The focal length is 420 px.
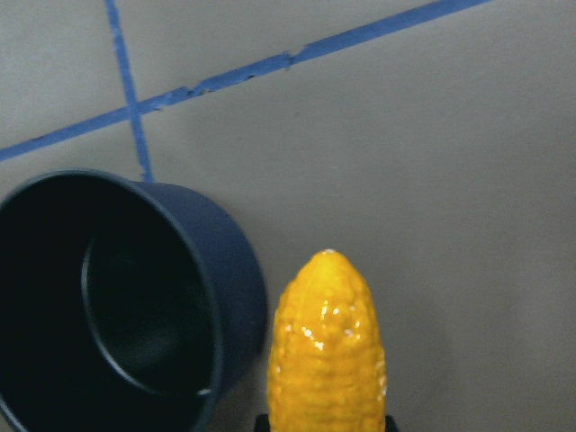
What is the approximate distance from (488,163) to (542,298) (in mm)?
84

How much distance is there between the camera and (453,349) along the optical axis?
0.256 metres

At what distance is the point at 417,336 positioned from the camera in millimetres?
261

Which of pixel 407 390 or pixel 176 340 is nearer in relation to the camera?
pixel 407 390

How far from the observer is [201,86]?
0.298m

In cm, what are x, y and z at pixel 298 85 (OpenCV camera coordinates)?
(0.6, -8.6, 27.7)

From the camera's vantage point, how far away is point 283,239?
285 millimetres

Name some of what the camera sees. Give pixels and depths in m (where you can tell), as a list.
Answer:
- small orange-yellow corn cob (328, 347): 0.121 m
- dark navy saucepan (239, 297)

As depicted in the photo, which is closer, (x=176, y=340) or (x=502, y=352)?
(x=502, y=352)

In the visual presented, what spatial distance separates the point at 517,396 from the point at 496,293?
0.062 meters

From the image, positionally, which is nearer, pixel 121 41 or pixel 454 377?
pixel 454 377

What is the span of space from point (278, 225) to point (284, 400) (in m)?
0.168

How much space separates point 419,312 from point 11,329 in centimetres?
27.7

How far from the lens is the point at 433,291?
0.257 m

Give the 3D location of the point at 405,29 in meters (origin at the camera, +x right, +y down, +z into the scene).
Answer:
(0.071, -0.114, 0.255)

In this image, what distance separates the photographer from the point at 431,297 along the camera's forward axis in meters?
0.258

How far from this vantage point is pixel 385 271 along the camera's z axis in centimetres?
26.5

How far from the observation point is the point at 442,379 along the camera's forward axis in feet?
0.847
